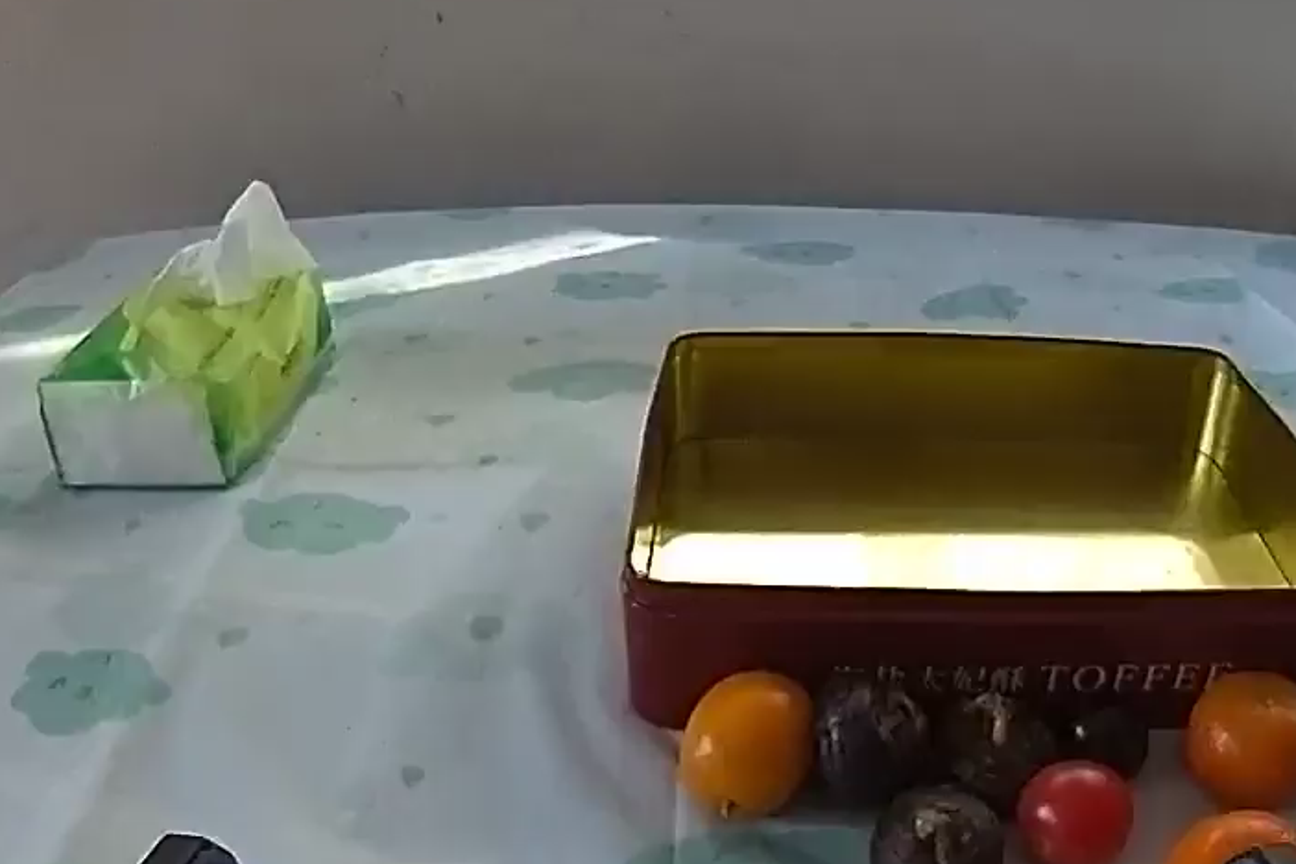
Suppose something hits the red tomato seen at <1073, 816> on the side next to the small orange seen at <744, 750>. Does the red tomato seen at <1073, 816> move right or left in the image?
A) left
B) right

B

If the image were rotated 180 degrees, which side of the dark fruit seen at <940, 842> would the small orange seen at <744, 750> be on, right or left?
A) left
B) right

B

